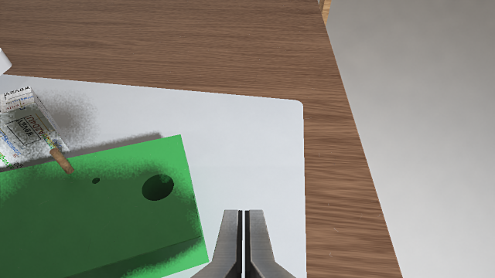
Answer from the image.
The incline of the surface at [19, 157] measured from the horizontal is 90°.
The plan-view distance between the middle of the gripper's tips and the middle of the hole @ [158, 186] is 9.0 cm.
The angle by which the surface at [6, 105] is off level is 0°.
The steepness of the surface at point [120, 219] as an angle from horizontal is 0°.
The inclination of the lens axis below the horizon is 46°.
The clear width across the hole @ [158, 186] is 2.3 cm.
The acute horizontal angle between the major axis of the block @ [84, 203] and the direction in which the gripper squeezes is 18°.
